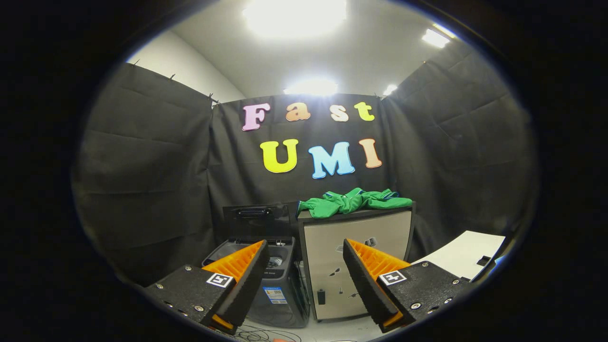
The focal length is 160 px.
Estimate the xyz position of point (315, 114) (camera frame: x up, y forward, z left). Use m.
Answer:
(0.682, 1.357, -0.071)

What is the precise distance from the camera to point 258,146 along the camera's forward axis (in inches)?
49.86

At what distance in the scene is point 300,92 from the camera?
1430 mm

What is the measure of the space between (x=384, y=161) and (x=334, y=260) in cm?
112.6

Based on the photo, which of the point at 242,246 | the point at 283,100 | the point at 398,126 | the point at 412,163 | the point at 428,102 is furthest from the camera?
the point at 283,100

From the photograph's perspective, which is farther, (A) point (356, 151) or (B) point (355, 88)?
(B) point (355, 88)

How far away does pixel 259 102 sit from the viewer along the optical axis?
1.301 m

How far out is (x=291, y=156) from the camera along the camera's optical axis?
1.298 meters

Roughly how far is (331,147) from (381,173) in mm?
513

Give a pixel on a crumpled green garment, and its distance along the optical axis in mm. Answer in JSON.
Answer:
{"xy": [353, 201], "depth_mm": 454}

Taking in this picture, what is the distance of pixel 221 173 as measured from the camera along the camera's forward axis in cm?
111.6

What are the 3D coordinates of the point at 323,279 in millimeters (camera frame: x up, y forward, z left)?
(-453, 479, -61)

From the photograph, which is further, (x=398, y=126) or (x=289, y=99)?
(x=289, y=99)

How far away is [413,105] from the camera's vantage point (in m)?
0.959

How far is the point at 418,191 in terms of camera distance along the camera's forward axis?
3.308 feet

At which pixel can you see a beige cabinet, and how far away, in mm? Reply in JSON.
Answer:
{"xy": [329, 258], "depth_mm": 468}

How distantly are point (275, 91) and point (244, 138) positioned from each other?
1893mm

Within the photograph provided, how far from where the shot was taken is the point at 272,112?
4.329 ft

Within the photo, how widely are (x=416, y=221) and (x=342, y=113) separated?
4.264 feet
